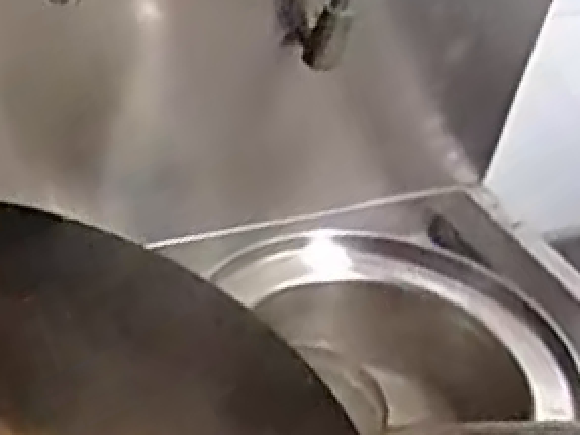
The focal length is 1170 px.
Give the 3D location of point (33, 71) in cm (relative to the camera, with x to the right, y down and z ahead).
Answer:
(-25.4, -14.5, 114.5)

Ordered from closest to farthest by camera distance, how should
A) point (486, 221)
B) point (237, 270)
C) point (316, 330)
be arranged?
point (237, 270)
point (316, 330)
point (486, 221)

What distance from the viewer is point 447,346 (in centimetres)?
103.4

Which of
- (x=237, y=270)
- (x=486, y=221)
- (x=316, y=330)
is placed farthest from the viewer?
(x=486, y=221)

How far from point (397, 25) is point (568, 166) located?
0.478 m

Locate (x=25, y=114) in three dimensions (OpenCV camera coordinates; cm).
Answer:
(-26.6, -10.5, 116.0)

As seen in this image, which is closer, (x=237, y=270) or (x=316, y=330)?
(x=237, y=270)

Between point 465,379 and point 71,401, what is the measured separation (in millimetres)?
412

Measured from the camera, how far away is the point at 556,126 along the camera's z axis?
64.46 inches

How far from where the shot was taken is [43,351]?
737 mm

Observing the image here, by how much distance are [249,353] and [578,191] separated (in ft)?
3.491

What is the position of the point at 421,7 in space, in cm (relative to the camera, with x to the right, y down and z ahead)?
(13.0, -21.3, 123.4)

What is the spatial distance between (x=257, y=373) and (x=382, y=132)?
711 mm

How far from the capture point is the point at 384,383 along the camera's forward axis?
103.7 centimetres

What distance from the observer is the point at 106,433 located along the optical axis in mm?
719

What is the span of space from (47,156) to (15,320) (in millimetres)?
447

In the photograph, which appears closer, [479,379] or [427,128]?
[479,379]

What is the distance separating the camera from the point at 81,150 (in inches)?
46.46

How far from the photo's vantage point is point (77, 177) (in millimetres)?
1188

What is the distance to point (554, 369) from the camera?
38.44 inches

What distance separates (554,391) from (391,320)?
0.153 meters

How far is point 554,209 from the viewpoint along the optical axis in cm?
169.3
